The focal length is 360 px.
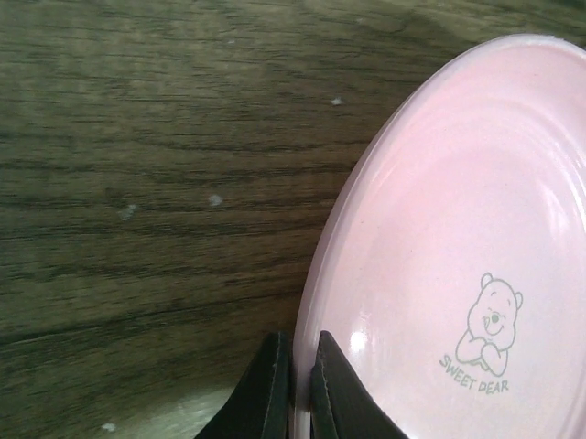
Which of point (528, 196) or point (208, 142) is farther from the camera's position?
point (528, 196)

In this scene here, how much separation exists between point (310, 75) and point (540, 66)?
7.8cm

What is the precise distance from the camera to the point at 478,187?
130mm

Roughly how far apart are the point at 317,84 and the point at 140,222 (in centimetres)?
7.8

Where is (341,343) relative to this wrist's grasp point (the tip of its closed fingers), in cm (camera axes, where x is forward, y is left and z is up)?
(1.1, -1.3, -0.1)

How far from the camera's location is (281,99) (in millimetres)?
126

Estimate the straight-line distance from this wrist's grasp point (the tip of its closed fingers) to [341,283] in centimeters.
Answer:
2.3

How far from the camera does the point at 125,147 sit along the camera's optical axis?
0.345ft

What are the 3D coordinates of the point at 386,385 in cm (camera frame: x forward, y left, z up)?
(11.6, -2.9, -5.3)

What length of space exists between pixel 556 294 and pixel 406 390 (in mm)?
91

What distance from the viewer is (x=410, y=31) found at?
0.150 m

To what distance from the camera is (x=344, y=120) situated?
0.136 meters

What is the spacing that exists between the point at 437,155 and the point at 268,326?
81mm

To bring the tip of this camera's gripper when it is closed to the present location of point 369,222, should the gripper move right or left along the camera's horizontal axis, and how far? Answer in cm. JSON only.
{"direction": "right", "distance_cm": 2.1}

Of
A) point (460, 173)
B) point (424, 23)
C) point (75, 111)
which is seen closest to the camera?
point (75, 111)

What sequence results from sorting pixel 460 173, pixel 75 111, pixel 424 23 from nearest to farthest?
pixel 75 111 < pixel 460 173 < pixel 424 23

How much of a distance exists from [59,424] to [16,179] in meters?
0.068

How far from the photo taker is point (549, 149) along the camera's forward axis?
14.4 cm

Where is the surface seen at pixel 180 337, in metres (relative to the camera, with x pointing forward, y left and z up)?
(0.111, 0.036, -0.036)

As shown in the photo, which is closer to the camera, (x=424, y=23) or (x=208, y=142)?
(x=208, y=142)

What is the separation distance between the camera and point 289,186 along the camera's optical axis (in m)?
0.126

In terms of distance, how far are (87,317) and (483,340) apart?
138 mm

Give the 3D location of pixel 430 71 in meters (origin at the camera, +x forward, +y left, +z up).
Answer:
(0.155, -0.058, 0.066)

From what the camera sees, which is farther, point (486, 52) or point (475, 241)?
point (475, 241)

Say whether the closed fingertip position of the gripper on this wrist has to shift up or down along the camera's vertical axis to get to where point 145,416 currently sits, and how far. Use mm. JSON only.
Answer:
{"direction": "down", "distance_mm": 23}

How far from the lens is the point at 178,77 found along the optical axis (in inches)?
4.39

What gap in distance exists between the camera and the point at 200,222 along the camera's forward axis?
0.114 m
